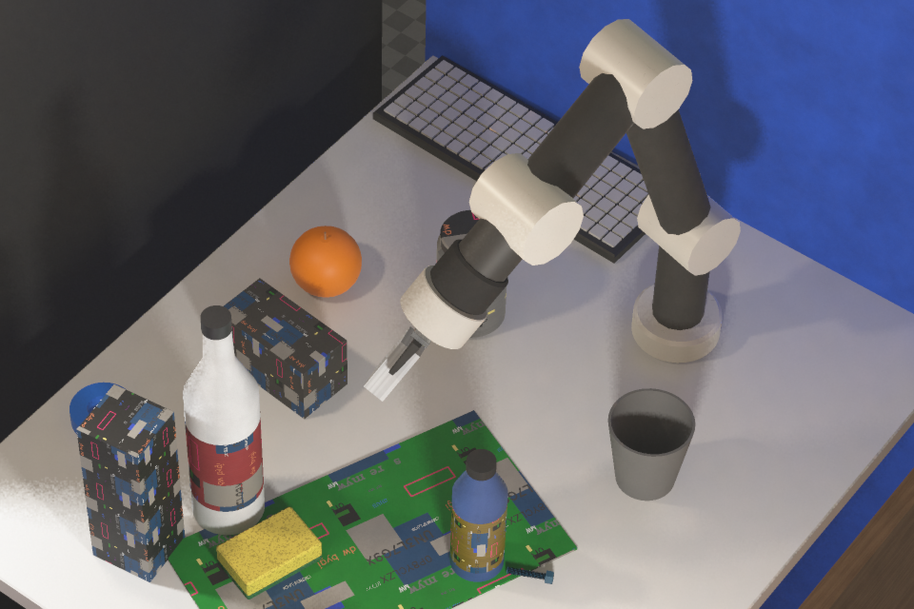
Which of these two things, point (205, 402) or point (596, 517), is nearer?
point (205, 402)

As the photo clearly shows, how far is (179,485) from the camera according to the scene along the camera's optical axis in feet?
9.138

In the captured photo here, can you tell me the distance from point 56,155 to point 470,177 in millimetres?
519

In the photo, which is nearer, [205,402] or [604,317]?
[205,402]

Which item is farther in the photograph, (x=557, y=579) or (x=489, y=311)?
(x=489, y=311)

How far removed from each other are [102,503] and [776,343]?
2.568 ft

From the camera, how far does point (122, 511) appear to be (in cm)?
274.5

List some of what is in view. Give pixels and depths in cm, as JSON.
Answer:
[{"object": "block", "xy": [382, 374], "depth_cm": 269.6}, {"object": "bolt", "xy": [532, 574], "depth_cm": 282.0}]

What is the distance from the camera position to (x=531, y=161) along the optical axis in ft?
8.614

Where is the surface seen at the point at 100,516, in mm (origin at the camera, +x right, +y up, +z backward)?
(-359, -213, -2774)

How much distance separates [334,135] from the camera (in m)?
3.438

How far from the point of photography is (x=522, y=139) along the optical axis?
322.5 cm

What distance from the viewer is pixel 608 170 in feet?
10.495

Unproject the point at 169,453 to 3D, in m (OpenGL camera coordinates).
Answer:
(-0.285, -0.148, -2.730)

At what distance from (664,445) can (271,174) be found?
2.268 feet

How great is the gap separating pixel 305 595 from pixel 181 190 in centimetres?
59.6

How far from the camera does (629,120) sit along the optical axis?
2.646 metres

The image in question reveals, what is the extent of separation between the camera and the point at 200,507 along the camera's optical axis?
2.837m
